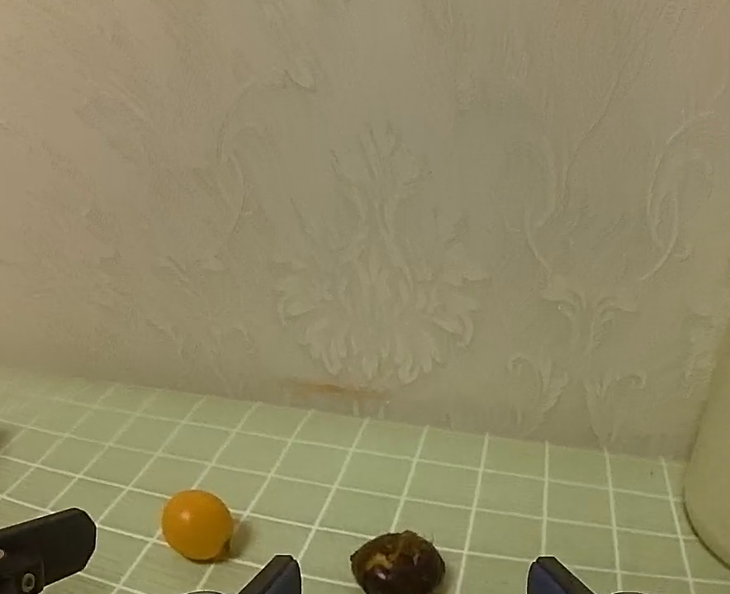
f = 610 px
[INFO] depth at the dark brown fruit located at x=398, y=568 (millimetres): 236
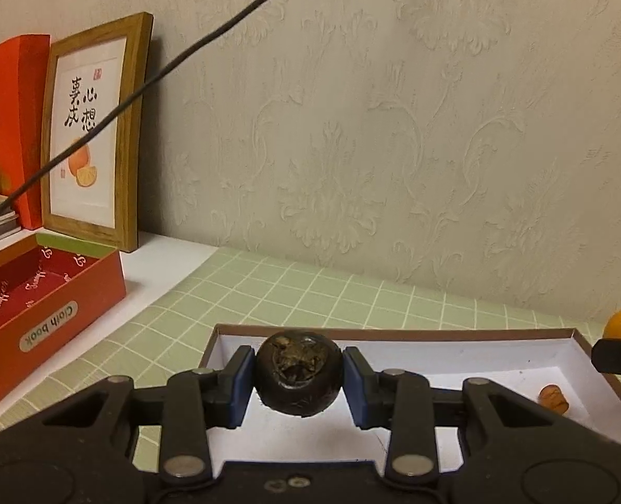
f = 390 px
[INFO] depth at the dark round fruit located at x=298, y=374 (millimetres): 132
